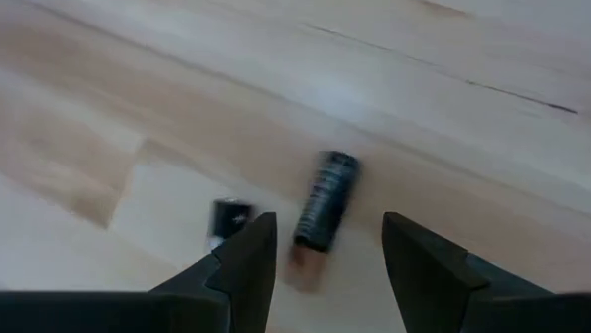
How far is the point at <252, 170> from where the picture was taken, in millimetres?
124 mm

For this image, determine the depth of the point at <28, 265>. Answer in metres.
0.140 m

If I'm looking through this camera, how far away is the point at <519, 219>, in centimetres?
10.6 cm

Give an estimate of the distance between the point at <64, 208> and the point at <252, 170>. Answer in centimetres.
8.7 cm

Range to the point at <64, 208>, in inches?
5.5 in

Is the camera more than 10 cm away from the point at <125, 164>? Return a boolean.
True

